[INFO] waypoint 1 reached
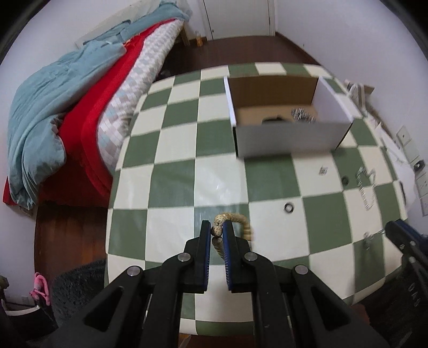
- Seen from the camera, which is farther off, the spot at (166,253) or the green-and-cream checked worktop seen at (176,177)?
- The green-and-cream checked worktop seen at (176,177).
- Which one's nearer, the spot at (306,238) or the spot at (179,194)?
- The spot at (306,238).
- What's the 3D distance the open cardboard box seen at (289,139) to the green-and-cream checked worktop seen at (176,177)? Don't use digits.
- Seventeen centimetres.
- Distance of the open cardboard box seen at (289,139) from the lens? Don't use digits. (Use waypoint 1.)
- Twenty centimetres.
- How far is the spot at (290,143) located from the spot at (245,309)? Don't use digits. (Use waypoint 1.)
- Twenty-three centimetres.
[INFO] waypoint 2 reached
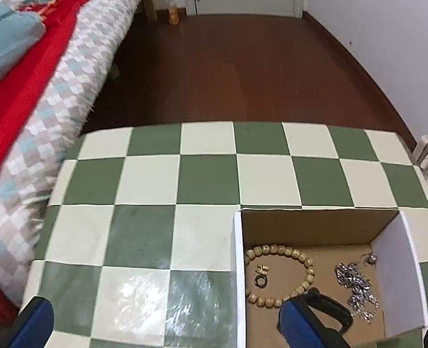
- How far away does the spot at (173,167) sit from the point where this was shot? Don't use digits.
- Thirty-five centimetres.
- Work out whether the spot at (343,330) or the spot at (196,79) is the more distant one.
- The spot at (196,79).
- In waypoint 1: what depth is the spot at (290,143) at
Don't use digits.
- Twenty-one centimetres.
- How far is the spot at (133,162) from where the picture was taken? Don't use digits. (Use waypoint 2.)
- Thirty-six centimetres.
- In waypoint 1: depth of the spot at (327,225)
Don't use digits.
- Eighteen centimetres.
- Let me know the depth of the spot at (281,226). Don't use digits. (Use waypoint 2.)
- Twenty-five centimetres.
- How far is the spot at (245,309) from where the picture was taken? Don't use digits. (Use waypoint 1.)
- Sixteen centimetres.
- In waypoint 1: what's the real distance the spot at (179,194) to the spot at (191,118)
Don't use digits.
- Fifteen centimetres.
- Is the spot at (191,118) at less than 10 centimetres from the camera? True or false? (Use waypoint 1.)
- False.
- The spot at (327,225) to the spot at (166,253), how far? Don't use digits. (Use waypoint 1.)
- Twenty-two centimetres.
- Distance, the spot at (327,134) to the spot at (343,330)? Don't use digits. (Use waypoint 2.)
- Twenty-eight centimetres.
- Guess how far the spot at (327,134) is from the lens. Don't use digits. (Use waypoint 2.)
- Forty centimetres.
